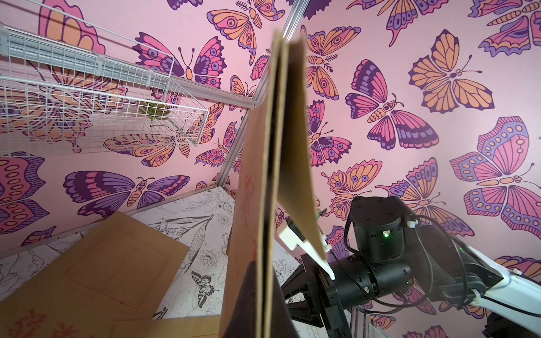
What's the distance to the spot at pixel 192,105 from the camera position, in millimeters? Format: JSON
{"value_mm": 578}

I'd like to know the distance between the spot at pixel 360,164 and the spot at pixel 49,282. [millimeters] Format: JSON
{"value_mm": 837}

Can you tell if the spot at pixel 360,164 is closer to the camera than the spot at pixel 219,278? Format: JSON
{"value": false}

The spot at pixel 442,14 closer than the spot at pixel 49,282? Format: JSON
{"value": false}

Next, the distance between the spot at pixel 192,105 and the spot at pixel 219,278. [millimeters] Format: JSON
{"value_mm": 489}

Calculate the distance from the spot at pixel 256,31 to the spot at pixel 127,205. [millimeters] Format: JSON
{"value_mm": 657}

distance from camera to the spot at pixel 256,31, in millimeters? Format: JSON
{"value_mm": 620}

